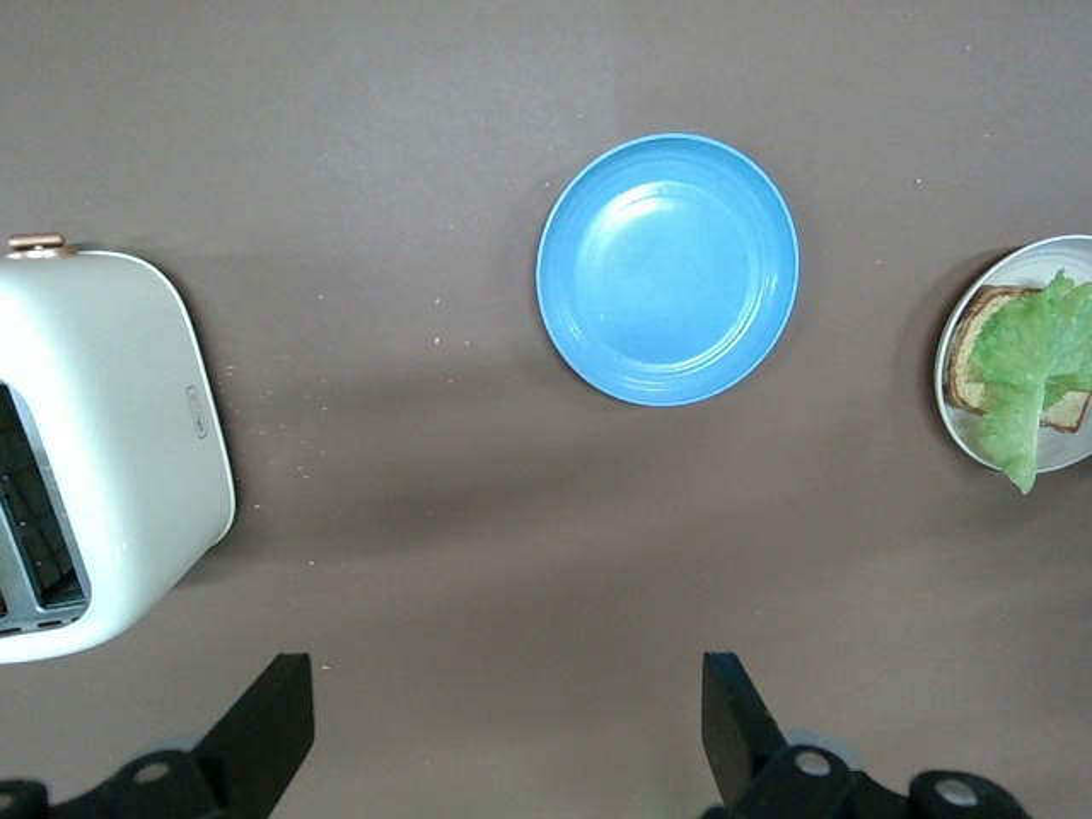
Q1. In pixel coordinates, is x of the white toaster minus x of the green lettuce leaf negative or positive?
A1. Negative.

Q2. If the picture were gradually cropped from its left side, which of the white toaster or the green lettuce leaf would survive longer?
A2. The green lettuce leaf.

